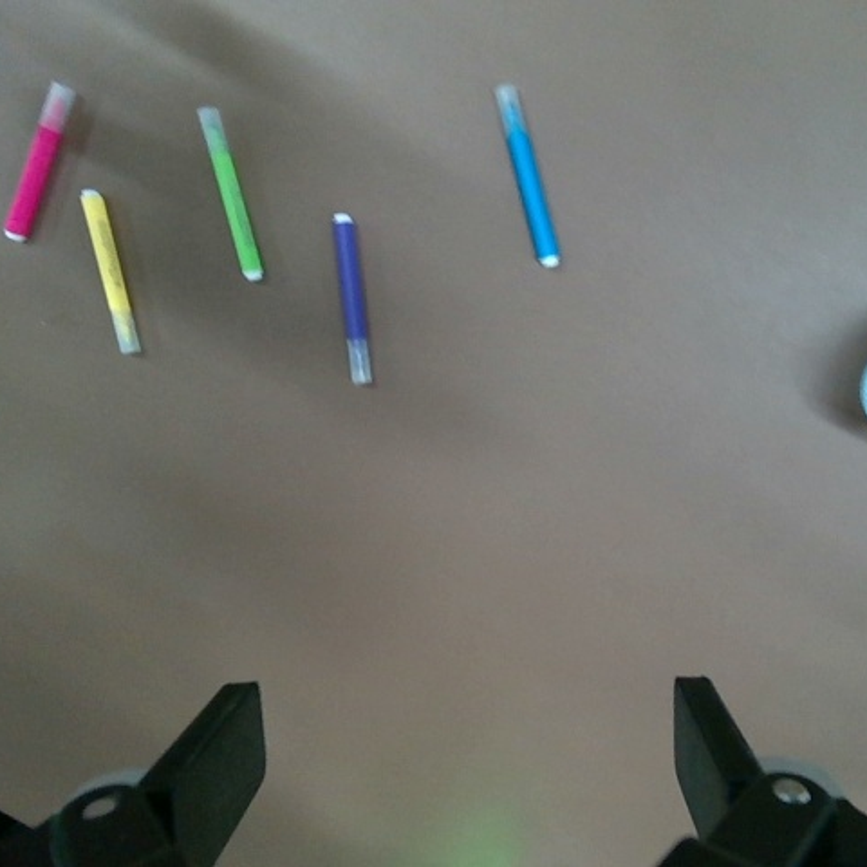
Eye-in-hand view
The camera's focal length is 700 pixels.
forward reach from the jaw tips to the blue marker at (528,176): 0.381 m
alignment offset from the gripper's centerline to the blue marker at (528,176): right: 0.024 m; up: 0.210 m
